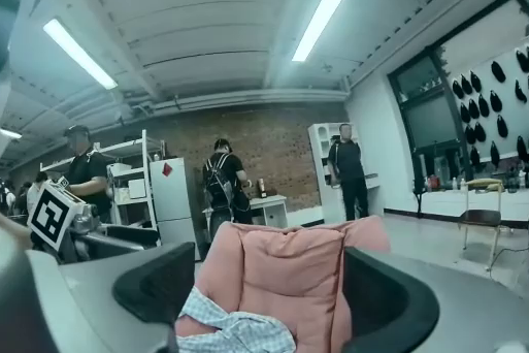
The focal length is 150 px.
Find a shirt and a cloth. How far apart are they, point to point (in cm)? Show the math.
Shirt: pixel (343, 156), depth ≈ 218.4 cm
Cloth: pixel (353, 189), depth ≈ 218.1 cm
Difference across the image ≈ 52.6 cm
Depth difference = 218.4 − 218.1 = 0.3 cm
Total distance = √(difference across the image² + depth difference²) = √(52.6² + 0.3²) = 52.6 cm
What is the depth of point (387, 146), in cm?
236.5
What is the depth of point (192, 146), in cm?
263.0
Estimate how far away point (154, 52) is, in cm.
149.9
